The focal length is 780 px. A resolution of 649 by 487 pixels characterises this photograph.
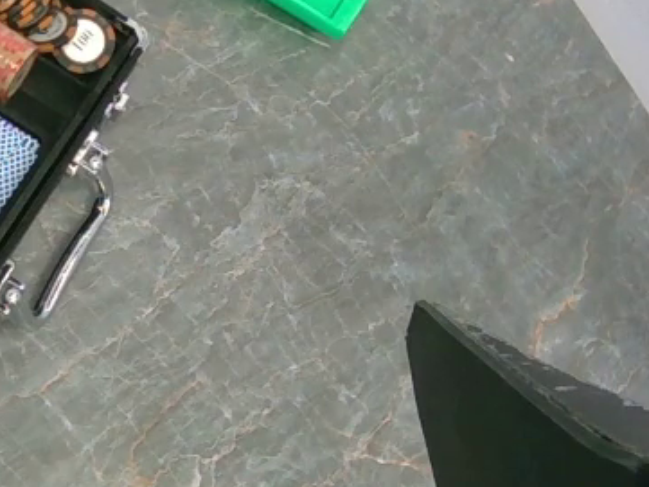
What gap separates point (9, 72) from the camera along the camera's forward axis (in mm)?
398

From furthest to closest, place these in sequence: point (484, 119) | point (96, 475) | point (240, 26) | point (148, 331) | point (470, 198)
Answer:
point (484, 119)
point (470, 198)
point (240, 26)
point (148, 331)
point (96, 475)

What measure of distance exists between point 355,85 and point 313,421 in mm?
266

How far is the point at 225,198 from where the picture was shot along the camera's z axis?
497 millimetres

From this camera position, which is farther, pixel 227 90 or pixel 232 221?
pixel 227 90

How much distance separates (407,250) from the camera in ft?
1.846

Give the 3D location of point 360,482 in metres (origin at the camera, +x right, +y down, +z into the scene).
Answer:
(0.019, 0.139, 0.466)

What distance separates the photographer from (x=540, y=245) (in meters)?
0.641

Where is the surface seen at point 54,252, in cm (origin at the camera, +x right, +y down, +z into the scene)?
(-15.0, 0.5, 41.5)

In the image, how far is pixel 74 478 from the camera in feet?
1.234

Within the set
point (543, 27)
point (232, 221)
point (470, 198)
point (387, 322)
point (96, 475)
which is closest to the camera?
point (96, 475)

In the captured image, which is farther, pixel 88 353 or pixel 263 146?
pixel 263 146

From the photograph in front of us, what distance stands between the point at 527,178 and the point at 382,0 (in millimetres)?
190

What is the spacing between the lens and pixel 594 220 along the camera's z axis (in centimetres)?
69.1

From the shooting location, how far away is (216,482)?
1.369 ft

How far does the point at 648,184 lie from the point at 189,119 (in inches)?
17.83

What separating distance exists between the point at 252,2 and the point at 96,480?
36.7cm

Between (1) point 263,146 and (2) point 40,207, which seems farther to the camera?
(1) point 263,146

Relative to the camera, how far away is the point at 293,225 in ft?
1.696

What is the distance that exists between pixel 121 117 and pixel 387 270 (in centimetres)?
20.6

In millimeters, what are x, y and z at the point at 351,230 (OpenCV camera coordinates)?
(16, -9, 542)

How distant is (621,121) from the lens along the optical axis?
30.67 inches

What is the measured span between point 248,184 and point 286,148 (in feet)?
0.153
